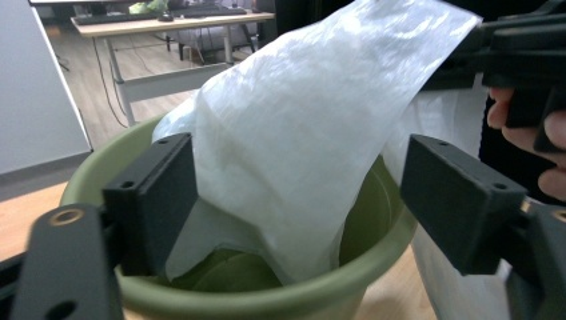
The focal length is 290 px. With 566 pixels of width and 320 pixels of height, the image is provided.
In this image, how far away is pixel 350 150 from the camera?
15.3 centimetres

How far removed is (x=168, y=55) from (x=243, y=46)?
3.400 feet

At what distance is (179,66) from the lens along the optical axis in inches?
134.24

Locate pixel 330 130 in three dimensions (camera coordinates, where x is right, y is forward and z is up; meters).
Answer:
(0.025, 0.155, 0.016)

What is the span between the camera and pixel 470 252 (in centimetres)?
7.8

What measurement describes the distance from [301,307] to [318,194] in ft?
0.201

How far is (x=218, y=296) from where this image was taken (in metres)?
0.113

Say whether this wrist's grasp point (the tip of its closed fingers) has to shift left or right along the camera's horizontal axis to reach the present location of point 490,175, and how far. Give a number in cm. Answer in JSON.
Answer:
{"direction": "right", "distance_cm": 5.2}

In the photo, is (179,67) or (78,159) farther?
(179,67)

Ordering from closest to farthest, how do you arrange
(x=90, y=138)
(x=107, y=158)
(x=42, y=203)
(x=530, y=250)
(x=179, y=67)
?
(x=530, y=250)
(x=107, y=158)
(x=42, y=203)
(x=90, y=138)
(x=179, y=67)

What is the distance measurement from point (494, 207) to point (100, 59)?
4449 mm

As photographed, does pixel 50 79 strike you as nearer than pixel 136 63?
Yes

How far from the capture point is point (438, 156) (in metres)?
0.091

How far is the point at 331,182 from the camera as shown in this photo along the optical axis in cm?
15.6

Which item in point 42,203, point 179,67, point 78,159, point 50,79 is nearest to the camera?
point 42,203

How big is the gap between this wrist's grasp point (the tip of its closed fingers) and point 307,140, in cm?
5.1

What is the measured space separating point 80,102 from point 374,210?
289.1cm

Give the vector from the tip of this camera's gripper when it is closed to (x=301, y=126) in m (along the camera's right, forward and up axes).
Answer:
(0.005, 0.051, 0.014)

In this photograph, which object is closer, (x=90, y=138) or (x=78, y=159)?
(x=78, y=159)

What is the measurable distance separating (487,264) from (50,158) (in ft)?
6.518

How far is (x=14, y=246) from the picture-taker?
1.253ft

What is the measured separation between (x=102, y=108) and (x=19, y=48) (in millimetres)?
1057

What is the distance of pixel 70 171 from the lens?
1.603m

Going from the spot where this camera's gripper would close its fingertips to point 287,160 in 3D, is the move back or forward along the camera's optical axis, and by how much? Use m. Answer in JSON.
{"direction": "forward", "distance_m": 0.053}

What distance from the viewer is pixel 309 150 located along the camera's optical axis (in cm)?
15.8

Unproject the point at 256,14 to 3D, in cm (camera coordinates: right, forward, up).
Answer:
(-15.1, 167.3, 84.8)

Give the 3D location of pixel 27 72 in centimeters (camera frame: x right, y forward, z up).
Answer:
(-120.4, 135.5, 41.3)
